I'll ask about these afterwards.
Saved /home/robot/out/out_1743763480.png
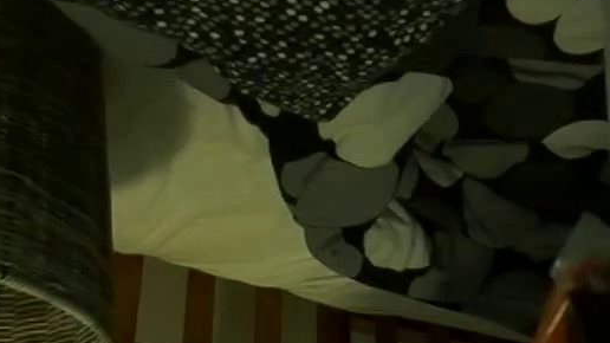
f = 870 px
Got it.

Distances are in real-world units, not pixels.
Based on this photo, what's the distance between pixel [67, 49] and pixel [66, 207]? 0.155 metres
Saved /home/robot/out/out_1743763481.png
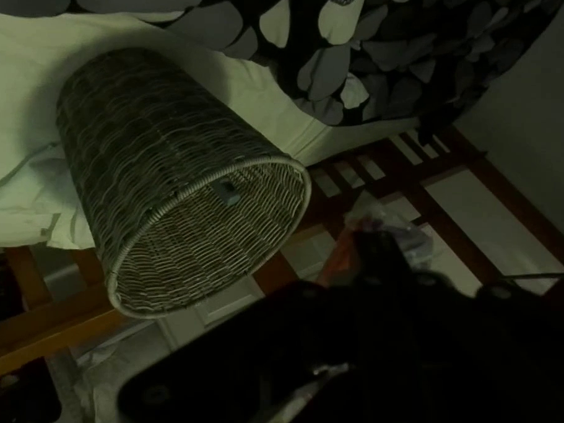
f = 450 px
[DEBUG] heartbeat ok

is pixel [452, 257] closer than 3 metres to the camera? yes
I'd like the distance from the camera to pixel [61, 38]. 0.497 metres
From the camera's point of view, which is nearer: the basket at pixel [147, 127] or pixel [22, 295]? the basket at pixel [147, 127]
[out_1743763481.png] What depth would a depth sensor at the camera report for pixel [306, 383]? 0.119 metres
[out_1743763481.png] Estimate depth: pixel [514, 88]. 1.430 metres
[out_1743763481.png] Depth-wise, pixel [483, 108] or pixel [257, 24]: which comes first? pixel [257, 24]
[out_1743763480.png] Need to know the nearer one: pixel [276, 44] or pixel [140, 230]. pixel [276, 44]
